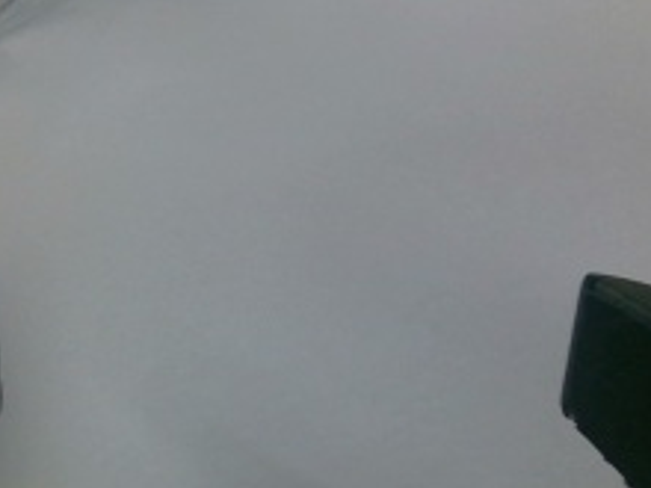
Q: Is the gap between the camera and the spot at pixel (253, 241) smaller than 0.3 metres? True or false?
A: true
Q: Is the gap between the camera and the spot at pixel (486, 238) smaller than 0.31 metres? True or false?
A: true
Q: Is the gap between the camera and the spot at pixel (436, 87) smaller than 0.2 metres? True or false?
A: false
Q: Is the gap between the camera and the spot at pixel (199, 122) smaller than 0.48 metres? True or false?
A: true
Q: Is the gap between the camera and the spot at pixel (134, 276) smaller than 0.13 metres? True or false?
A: false
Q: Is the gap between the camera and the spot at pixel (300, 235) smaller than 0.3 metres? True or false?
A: true
